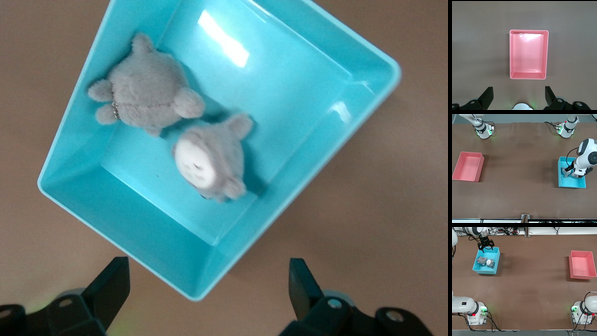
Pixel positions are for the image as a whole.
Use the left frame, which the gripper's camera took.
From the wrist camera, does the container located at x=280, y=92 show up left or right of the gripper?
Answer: The answer is right.
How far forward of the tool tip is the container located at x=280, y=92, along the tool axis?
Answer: Estimated 179 mm.
